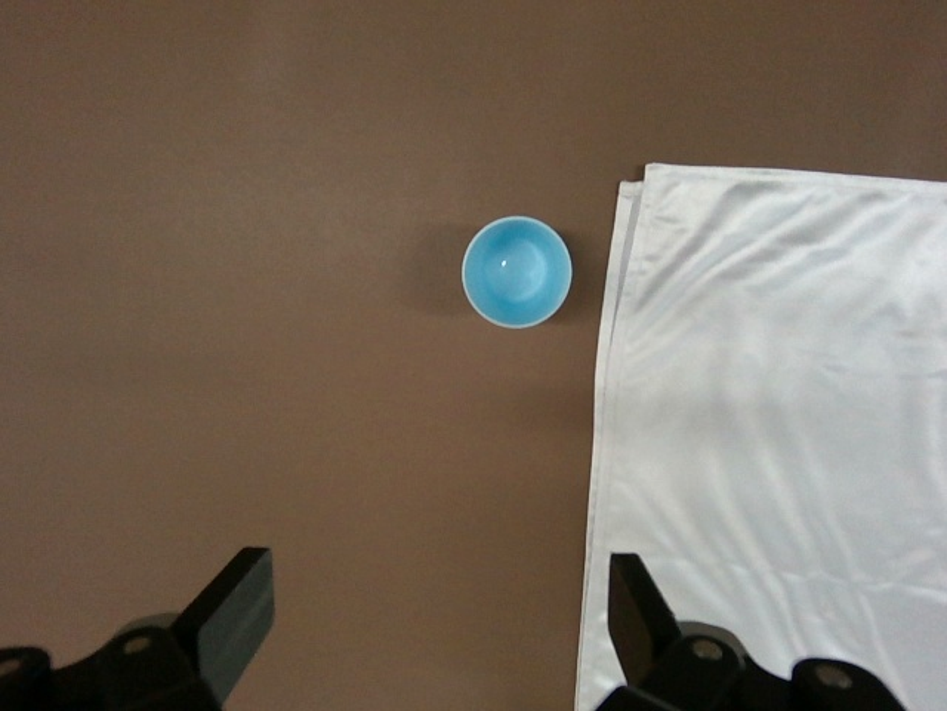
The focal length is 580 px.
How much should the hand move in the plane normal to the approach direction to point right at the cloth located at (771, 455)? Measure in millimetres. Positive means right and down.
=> 264, 48
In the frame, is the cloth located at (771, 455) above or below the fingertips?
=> above
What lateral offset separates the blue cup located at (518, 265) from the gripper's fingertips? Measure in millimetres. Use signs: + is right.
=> 43
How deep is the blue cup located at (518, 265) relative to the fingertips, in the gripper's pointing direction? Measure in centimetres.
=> 32.4
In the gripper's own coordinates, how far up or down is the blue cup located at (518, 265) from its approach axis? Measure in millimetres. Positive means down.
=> -114
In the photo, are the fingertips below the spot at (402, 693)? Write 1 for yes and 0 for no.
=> 0
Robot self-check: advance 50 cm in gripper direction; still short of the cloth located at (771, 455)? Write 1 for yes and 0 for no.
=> 0
